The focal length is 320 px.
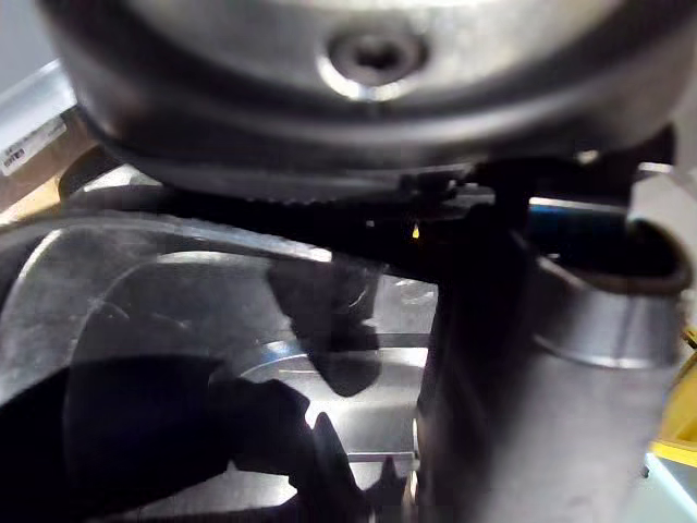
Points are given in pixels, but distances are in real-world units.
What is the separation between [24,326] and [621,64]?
20.0 cm

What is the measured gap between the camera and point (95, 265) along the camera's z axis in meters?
0.136

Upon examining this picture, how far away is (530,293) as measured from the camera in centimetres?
4.6

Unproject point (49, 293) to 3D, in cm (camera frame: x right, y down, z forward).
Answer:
(-13.0, 0.5, 13.4)

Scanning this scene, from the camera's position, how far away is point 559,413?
48 millimetres

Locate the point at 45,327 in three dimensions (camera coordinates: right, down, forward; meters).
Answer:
(-0.138, 0.020, 0.140)

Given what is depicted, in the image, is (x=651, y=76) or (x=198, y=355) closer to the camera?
(x=651, y=76)

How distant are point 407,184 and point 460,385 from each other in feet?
0.129

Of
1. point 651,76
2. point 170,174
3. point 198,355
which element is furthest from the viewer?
point 198,355

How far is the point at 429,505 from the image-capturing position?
0.078m

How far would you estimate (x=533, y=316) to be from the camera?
0.047 metres

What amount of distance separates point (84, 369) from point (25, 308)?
0.035 metres

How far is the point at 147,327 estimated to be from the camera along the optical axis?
142 millimetres

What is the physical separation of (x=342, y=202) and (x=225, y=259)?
0.073 m

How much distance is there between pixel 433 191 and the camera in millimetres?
63

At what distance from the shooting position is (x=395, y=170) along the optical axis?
5.3cm

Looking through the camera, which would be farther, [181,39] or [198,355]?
[198,355]

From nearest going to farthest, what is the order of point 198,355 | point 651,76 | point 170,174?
point 651,76 < point 170,174 < point 198,355

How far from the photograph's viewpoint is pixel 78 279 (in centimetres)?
13.7

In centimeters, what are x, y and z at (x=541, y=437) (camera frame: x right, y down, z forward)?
(2.7, 2.4, 5.0)

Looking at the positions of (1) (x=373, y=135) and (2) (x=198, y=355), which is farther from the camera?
(2) (x=198, y=355)

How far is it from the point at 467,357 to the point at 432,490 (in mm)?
38

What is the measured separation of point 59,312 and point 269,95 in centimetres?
15.8
